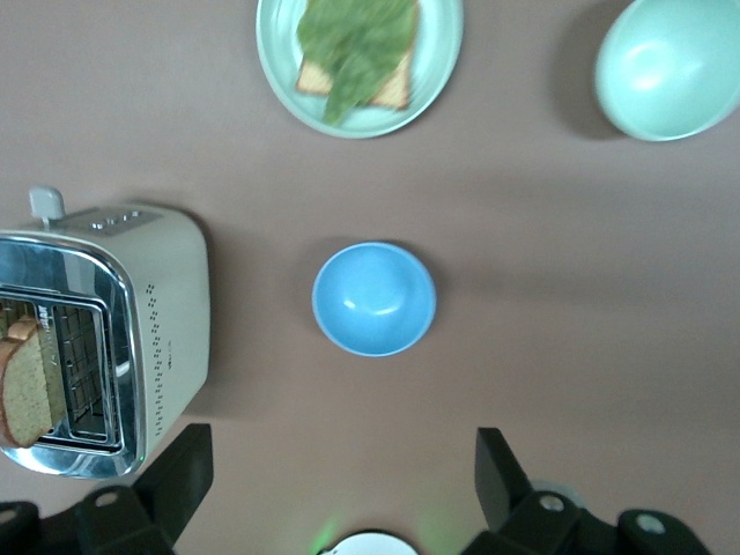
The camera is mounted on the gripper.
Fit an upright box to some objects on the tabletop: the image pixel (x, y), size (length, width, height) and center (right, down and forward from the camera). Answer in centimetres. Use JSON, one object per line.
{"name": "blue bowl", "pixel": [371, 298], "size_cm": [13.5, 12.8, 4.2], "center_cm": [0.4, 2.3, 52.9]}

